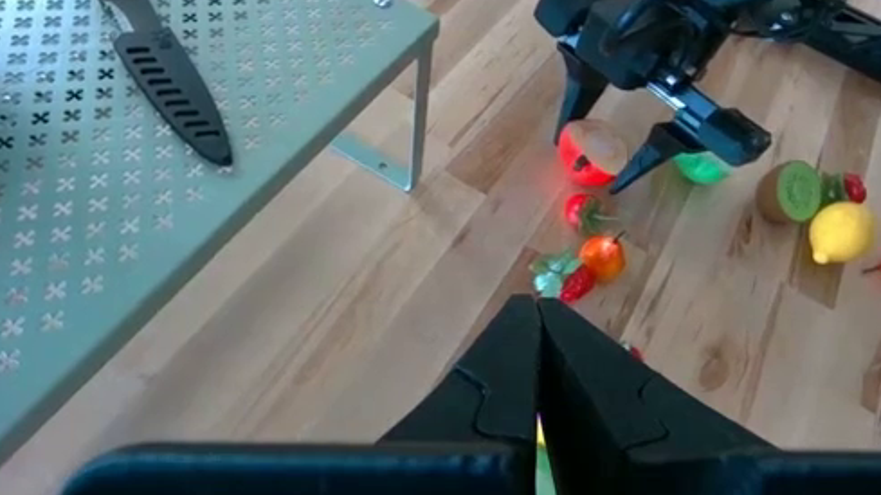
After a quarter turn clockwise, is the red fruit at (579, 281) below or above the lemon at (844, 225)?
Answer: Above.
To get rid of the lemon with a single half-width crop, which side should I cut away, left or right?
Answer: Right.
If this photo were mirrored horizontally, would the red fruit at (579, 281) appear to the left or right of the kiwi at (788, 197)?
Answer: Right.
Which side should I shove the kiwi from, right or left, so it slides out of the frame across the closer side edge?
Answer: Left.
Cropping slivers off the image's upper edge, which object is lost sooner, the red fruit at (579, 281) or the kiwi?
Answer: The kiwi.
